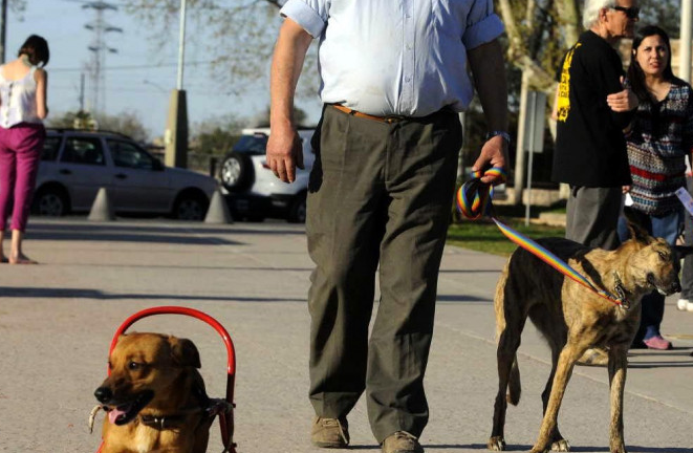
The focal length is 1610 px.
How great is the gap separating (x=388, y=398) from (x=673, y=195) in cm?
424

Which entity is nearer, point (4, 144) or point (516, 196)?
point (4, 144)

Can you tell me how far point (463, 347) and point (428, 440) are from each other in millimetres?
3352

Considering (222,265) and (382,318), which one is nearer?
(382,318)

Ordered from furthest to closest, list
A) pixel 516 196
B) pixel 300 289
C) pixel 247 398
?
pixel 516 196 → pixel 300 289 → pixel 247 398

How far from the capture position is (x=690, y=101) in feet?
32.1

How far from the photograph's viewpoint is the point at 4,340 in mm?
9524

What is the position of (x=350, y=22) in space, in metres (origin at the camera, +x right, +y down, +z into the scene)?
(0.02, -0.79, 6.24)

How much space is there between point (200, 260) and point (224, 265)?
69cm

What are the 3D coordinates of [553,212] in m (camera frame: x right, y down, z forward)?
(4.22, -0.29, 32.85)

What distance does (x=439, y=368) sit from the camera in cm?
901

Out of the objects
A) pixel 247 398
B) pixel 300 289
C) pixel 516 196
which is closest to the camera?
pixel 247 398

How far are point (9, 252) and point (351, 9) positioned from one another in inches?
409

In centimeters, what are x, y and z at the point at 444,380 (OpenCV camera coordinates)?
(52, 81, 854)

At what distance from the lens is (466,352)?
9749 millimetres

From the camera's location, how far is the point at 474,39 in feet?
21.0

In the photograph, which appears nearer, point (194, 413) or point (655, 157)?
point (194, 413)

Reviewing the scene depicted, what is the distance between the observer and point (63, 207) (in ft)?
93.8

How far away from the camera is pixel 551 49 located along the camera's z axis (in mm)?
41291

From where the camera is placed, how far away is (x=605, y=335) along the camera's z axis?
21.0ft

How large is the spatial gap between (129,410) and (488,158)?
8.31 feet

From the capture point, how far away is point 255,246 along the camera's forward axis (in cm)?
1958

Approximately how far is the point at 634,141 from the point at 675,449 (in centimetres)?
352
